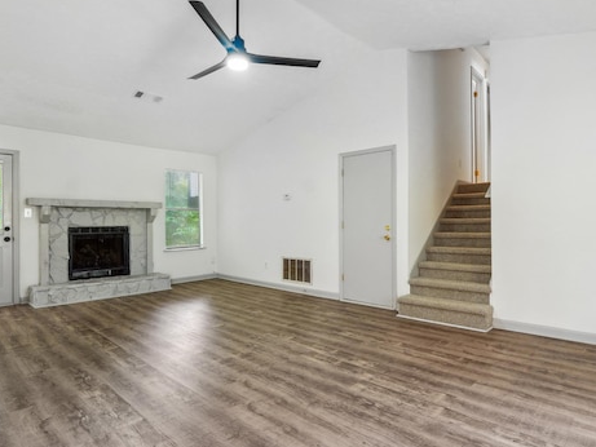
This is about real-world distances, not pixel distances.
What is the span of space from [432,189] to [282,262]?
2654 mm

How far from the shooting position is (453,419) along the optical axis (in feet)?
7.57

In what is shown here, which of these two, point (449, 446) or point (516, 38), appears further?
point (516, 38)

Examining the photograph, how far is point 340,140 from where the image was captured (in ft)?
18.8

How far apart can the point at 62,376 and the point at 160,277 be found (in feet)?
12.1

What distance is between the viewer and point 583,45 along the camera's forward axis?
12.6ft

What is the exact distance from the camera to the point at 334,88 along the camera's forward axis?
581 centimetres

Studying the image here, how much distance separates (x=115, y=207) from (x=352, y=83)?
4183mm

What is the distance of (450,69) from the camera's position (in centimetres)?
632

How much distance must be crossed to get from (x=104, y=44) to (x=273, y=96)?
250 centimetres

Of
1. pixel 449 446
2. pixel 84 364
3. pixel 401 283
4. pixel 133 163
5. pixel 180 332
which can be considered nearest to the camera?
pixel 449 446

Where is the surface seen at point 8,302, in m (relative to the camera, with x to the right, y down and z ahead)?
(-4.12, 1.13, 5.32)

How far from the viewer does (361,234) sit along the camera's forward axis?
5.49m

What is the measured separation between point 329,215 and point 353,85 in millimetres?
1882

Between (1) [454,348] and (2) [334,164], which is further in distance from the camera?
(2) [334,164]

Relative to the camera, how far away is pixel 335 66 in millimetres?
5462

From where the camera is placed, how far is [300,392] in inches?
104

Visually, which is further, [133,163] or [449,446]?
[133,163]

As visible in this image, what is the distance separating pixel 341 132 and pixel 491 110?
6.62 ft

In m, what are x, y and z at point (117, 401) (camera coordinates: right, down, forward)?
(-1.21, 1.18, 2.49)

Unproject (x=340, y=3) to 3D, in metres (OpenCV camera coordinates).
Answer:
(0.43, -2.23, 4.01)

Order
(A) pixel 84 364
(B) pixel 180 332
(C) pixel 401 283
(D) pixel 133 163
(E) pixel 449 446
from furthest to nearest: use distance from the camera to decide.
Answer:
(D) pixel 133 163 > (C) pixel 401 283 > (B) pixel 180 332 > (A) pixel 84 364 > (E) pixel 449 446

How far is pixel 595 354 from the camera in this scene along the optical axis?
11.3 ft
